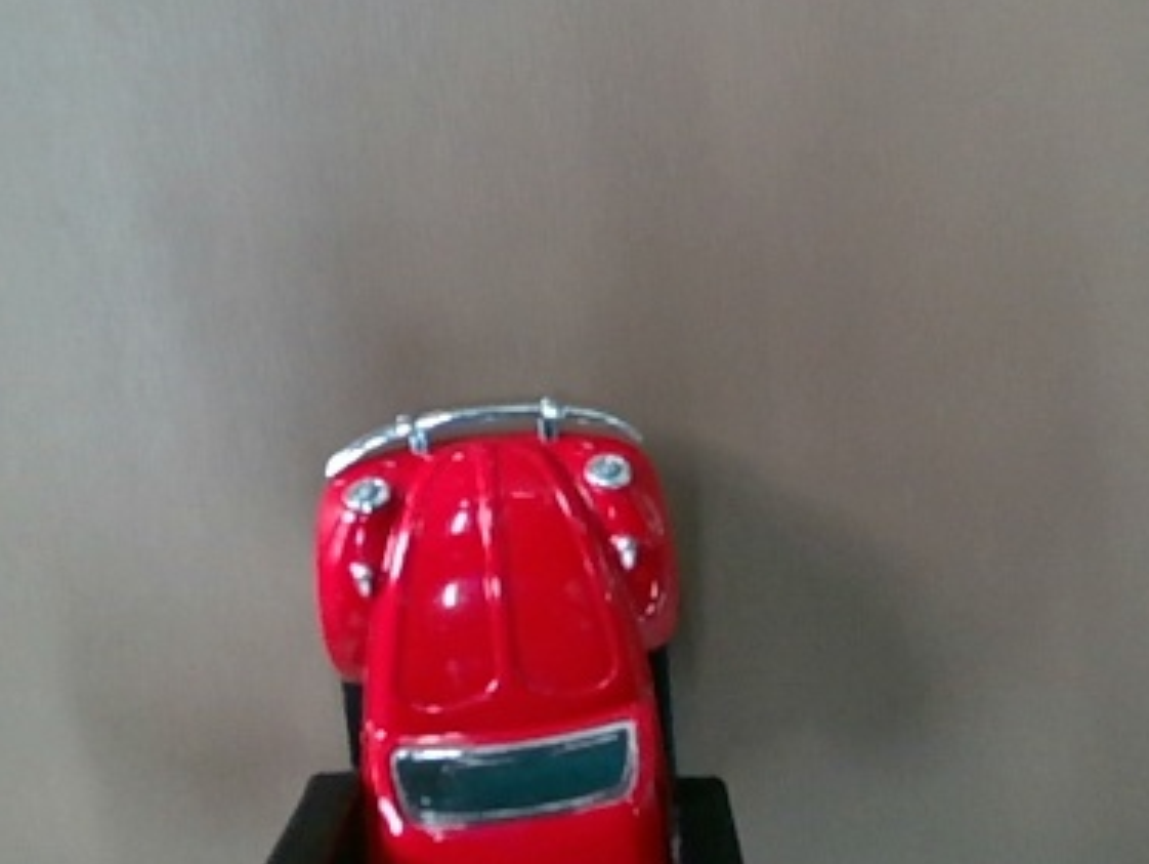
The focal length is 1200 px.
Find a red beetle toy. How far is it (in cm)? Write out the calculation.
Position in the image: (502, 785)
Endpoints: (360, 762), (667, 753)
Size in the image = √((667 − 360)² + (762 − 753)²) = 307 px
True size ≈ 3.6 cm
Distance = focal length × true size ÷ size in the image = 1200 × 3.6 ÷ 307 = 14.1 cm
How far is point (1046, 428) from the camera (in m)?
0.173
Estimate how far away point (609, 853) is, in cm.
13.8
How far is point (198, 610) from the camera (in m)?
0.164
